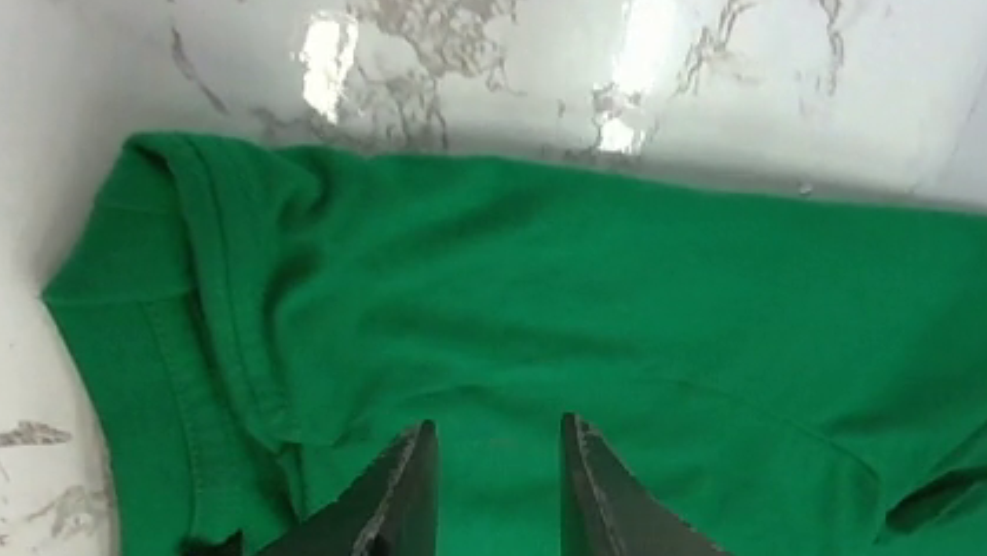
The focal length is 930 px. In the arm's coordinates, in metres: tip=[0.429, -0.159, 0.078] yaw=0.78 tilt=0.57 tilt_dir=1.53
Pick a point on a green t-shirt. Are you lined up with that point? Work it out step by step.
Green t-shirt: at (922, 413)
Spot straight below the gripper: (377, 295)
Offset right in the image ≈ 0.176 m
Offset up in the image ≈ -0.078 m
Image right, in the arm's axes = (cos(yaw), sin(yaw)) = (cos(0.78), sin(0.78)) = (0.711, 0.703)
Image up, in the arm's axes = (-sin(yaw), cos(yaw)) = (-0.703, 0.711)
Move = offset right × image right + offset up × image up = 0.176 × (0.711, 0.703) + (-0.078) × (-0.703, 0.711) = (0.180, 0.068) m
Goal = tip + move = (0.429, -0.159) + (0.180, 0.068) = (0.609, -0.091) m
Length of the move = √(0.180² + 0.068²) = 0.192 m
Lined up (within 0.02 m)? 0.192 ≥ 0.02, so no
